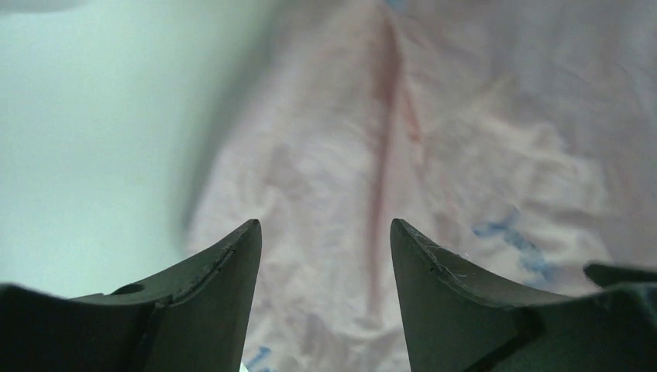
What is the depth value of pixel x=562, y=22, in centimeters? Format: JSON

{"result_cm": 33.3}

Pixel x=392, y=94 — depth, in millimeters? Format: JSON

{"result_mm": 282}

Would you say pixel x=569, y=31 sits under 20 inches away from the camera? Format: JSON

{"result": true}

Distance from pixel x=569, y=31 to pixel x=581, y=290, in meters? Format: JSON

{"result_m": 0.289}

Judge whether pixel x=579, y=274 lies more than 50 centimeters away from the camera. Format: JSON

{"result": false}

